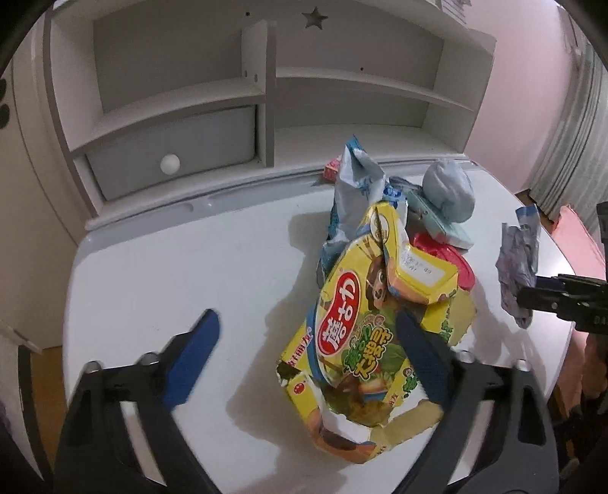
What distance separates point (x=179, y=156) from the camera? Reply in plain English.
Answer: Close to 247 mm.
In terms of depth, which comes first from the camera: point (x=381, y=128) or point (x=117, y=202)? Reply in plain English.
Answer: Point (x=117, y=202), by the look of it.
Say the depth of point (x=252, y=49). Reply in plain English.
Answer: Roughly 223 mm from the viewpoint.
Estimate depth: point (x=358, y=324). Reply in plain English.
Answer: 125 mm or so.
Compare the depth of point (x=446, y=173) and point (x=113, y=316); which is closer to the camera? Reply in plain English.
Answer: Point (x=113, y=316) is closest.
How distant is point (x=358, y=324) from point (x=381, y=128)? Reply in plain English.
Answer: About 500 mm apart.
